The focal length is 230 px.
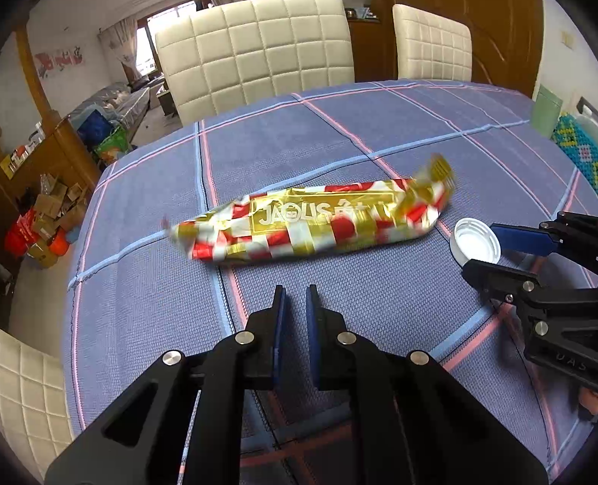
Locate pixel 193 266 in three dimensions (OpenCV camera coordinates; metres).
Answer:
(-0.072, 0.017, 0.149)

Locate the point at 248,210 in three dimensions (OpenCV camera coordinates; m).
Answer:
(-0.030, -0.019, 0.135)

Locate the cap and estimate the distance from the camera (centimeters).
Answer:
(478, 245), 12.9 centimeters

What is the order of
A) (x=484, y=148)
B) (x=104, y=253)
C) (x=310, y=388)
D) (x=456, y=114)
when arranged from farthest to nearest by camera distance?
(x=456, y=114) → (x=484, y=148) → (x=104, y=253) → (x=310, y=388)

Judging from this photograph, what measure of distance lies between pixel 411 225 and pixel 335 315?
7.8 centimetres

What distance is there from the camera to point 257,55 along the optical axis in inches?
13.55

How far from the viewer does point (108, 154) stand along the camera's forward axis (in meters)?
1.55

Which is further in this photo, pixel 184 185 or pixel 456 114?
pixel 456 114

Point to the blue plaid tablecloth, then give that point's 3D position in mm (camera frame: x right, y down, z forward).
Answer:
(335,135), at (38, -111, 225)

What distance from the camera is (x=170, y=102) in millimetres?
2217

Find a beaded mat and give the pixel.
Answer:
[578,143]

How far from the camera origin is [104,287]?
14.4 centimetres

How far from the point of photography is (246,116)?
10.97 inches

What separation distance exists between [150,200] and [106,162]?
230.2 cm

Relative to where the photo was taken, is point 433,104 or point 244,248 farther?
point 433,104

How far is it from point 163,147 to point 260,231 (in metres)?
0.25

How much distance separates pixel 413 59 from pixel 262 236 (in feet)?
2.30

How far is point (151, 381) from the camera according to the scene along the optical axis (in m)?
0.05

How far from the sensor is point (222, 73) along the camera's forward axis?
343 millimetres

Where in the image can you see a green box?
(546,112)

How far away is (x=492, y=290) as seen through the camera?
95 millimetres
